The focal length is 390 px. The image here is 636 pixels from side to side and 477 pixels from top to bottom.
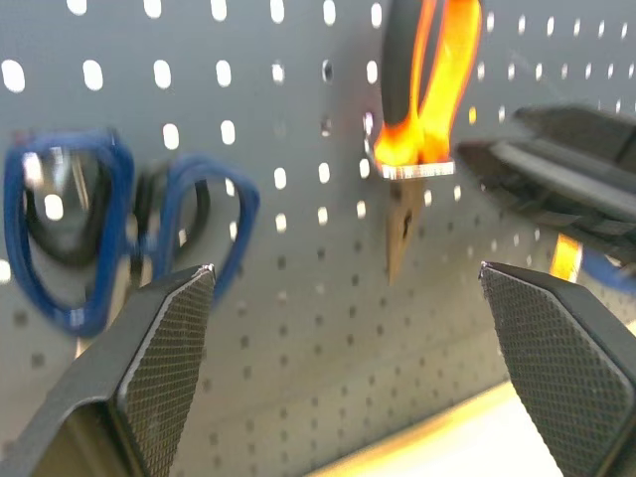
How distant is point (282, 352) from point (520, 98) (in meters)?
0.206

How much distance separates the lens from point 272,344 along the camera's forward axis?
0.745 ft

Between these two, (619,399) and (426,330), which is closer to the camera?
(619,399)

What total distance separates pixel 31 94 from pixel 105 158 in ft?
0.141

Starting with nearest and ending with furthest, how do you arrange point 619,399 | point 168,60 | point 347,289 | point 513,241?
point 619,399 < point 168,60 < point 347,289 < point 513,241

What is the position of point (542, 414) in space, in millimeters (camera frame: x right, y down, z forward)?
(45, 35, 78)

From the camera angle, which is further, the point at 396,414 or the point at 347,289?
the point at 396,414

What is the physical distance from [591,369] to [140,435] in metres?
0.074

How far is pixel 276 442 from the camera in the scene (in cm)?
26.9

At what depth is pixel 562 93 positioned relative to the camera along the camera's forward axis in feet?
0.794

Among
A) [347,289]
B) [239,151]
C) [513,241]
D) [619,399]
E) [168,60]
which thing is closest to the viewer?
[619,399]

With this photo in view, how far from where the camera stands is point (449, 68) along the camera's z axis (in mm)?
171

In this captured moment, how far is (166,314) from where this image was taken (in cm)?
7.2

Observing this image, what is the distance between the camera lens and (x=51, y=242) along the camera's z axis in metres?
0.137

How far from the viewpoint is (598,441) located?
62mm

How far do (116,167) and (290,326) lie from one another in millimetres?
136

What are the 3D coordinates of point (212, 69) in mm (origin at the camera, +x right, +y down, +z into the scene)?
(-41, -67, 152)

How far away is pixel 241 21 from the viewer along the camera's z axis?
149mm

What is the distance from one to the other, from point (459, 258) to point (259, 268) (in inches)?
5.67

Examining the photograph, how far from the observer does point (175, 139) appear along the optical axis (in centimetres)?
15.6

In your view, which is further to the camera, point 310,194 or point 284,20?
point 310,194

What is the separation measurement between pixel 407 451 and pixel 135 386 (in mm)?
314

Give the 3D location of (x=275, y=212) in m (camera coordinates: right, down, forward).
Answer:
(-0.020, -0.014, 0.189)
